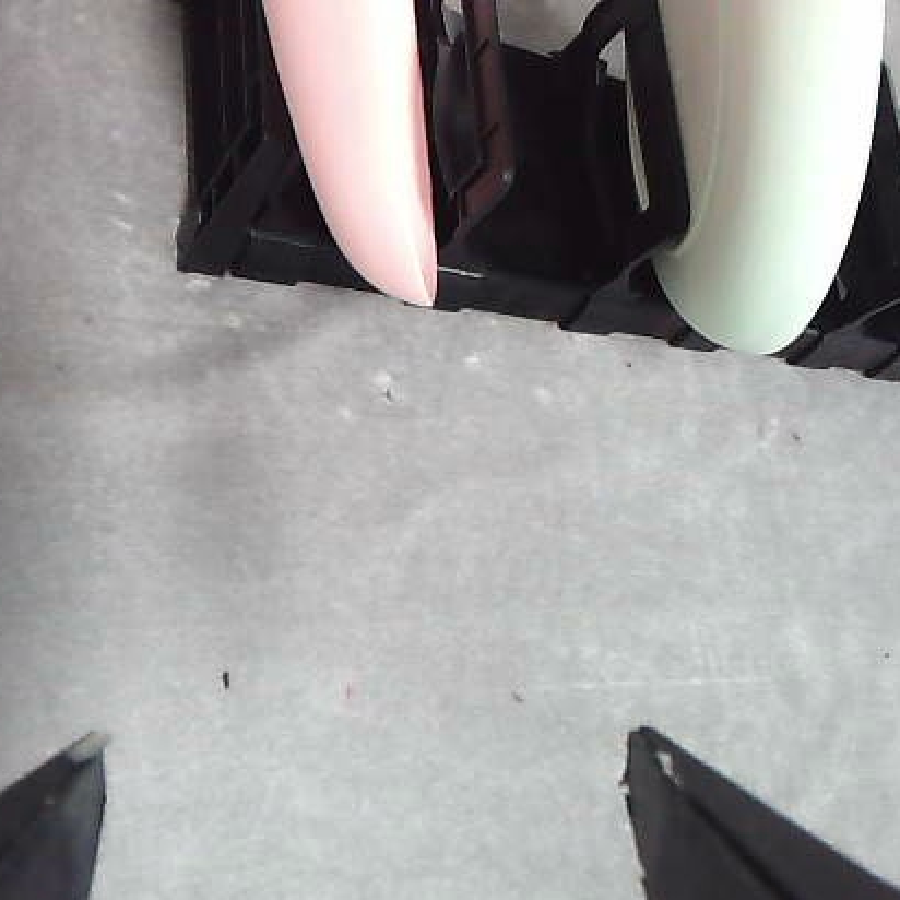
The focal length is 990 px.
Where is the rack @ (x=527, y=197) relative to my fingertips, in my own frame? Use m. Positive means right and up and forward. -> +0.06, +0.05, +0.31
